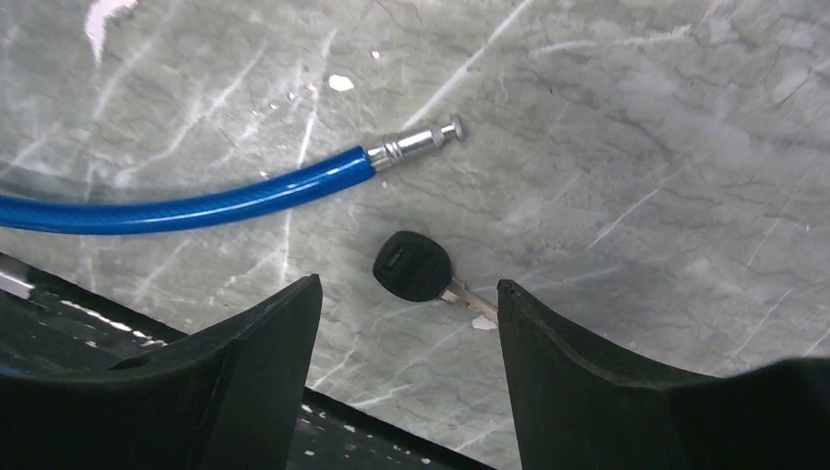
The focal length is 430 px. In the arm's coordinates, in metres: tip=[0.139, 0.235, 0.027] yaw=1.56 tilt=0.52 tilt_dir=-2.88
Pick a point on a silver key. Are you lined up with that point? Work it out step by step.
Silver key: pixel (456, 294)
Where the gripper would land: (413, 268)
Error right in the image ≈ 0.016 m
Error up in the image ≈ -0.012 m
Image right, in the arm's axes = (cos(yaw), sin(yaw)) = (cos(1.56), sin(1.56)) = (0.011, 1.000)
Image up, in the arm's axes = (-sin(yaw), cos(yaw)) = (-1.000, 0.011)
Move = error right × image right + error up × image up = 0.016 × (0.011, 1.000) + (-0.012) × (-1.000, 0.011) = (0.012, 0.016) m
New position = tip + move = (0.139, 0.235) + (0.012, 0.016) = (0.151, 0.251) m
Length of the move = √(0.012² + 0.016²) = 0.02000 m
Lined up (within 0.02 m)? 0.02000 ≥ 0.02, so no
